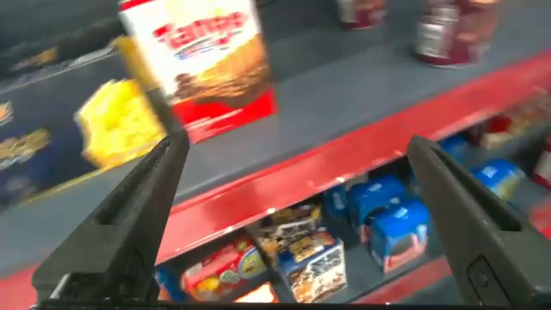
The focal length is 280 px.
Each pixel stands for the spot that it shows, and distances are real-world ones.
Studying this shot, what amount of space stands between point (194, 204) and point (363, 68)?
25.2 cm

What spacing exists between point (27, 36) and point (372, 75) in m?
0.440

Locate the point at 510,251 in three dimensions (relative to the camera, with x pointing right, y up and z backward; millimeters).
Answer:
(60, -24, -71)

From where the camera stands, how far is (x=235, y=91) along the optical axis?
0.892 ft

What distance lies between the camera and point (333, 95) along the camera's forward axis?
31.0cm

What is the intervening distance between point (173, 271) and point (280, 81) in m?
0.455

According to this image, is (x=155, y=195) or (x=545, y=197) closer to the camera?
(x=155, y=195)

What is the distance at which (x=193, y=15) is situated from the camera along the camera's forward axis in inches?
8.84

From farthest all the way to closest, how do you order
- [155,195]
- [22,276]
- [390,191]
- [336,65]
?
[390,191] > [336,65] > [22,276] > [155,195]

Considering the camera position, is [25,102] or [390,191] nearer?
[25,102]

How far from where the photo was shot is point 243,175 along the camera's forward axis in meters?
0.250

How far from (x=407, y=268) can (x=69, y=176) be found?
573 mm

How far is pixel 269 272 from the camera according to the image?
589mm

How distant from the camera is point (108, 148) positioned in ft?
0.922

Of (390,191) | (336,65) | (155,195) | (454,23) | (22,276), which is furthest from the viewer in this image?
(390,191)

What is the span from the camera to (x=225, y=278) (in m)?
0.558

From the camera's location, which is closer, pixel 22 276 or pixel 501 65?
pixel 22 276

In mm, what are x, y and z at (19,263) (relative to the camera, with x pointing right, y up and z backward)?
(-204, -85, -224)

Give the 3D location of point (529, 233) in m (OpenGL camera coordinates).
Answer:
(0.069, -0.021, -0.076)

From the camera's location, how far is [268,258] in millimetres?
597

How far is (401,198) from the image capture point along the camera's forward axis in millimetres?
539

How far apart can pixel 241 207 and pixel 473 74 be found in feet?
0.906

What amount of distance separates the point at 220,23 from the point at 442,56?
235 millimetres
